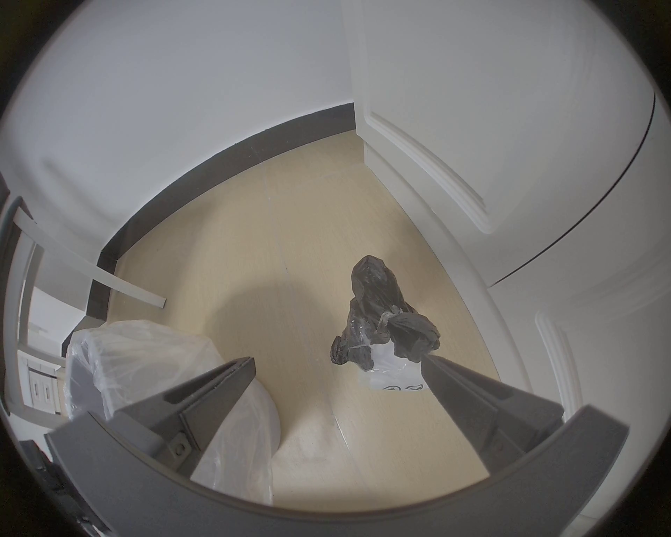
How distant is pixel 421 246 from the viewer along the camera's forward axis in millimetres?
315

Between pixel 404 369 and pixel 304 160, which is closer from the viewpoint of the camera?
pixel 404 369

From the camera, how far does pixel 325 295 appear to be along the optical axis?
0.30 metres

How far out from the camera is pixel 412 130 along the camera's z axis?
0.636ft

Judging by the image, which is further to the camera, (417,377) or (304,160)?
(304,160)

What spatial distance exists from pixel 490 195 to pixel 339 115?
21.43 inches

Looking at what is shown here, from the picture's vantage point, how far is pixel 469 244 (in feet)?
0.63

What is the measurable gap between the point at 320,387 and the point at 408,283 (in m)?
0.22

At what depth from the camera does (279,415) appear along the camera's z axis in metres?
0.23

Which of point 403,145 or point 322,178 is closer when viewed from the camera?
point 403,145

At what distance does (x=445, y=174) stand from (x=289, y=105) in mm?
485

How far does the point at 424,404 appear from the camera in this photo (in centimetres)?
21.1

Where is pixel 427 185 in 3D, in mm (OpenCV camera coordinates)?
(128, -116, 221)

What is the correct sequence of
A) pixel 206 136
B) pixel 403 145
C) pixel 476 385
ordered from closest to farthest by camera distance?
pixel 476 385 → pixel 403 145 → pixel 206 136

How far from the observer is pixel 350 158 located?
0.45 meters

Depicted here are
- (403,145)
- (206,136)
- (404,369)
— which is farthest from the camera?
(206,136)

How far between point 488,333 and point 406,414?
171 mm

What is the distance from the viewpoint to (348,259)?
0.33 meters

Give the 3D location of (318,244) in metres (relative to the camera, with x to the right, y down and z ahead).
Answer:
(-0.032, -0.048, 0.348)

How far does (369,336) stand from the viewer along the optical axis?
0.17m

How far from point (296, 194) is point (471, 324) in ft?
1.48

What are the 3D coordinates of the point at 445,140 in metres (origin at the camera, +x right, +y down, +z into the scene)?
(0.122, -0.141, 0.154)

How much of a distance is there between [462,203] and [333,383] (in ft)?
0.97
